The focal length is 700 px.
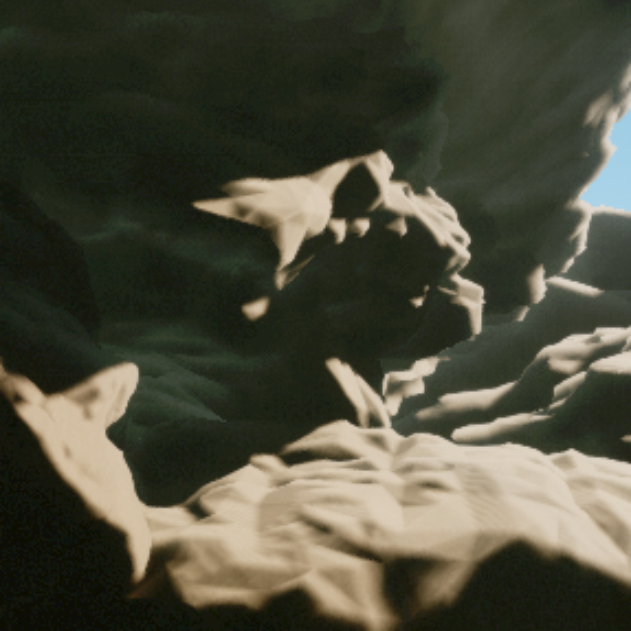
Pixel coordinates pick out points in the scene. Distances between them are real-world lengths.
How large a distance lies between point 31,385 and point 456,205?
23512 mm

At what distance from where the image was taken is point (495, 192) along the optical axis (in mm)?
30307

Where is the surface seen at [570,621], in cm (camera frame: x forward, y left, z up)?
(944, -307, -371)

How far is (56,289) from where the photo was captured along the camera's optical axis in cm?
1222

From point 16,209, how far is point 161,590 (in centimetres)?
753

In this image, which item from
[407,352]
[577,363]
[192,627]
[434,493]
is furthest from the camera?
[577,363]

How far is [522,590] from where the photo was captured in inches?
373

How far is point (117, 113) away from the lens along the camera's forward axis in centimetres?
1227

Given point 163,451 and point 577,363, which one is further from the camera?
point 577,363

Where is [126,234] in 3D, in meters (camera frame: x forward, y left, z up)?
(12.72, 3.56, 1.54)

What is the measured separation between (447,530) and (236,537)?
9.18 feet

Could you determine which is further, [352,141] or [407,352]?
[407,352]

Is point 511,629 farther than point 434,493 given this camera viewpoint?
No

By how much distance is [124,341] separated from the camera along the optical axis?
14.8 meters

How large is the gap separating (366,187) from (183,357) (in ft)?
17.7

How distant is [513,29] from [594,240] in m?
32.0

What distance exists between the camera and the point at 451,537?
9697 mm

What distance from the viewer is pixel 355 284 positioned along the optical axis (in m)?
16.3

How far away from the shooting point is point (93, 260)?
1347 centimetres

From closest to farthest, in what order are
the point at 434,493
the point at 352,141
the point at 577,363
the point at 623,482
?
the point at 434,493
the point at 623,482
the point at 352,141
the point at 577,363

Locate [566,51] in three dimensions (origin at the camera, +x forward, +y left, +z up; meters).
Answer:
(25.82, -8.93, 9.64)

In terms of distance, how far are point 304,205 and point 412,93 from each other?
5134mm

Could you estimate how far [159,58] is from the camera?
15.6 meters
